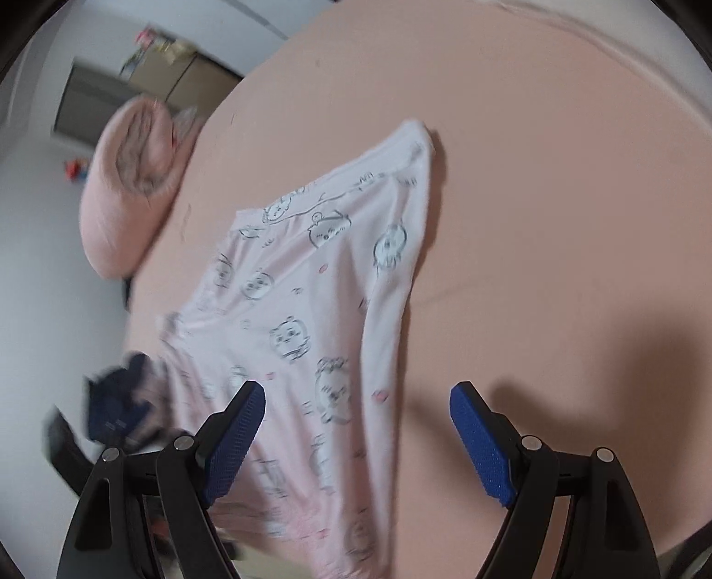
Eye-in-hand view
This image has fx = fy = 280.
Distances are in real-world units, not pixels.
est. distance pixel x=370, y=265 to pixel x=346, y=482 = 0.15 m
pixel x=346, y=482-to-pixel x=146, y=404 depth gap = 0.09 m
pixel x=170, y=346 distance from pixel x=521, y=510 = 0.50 m
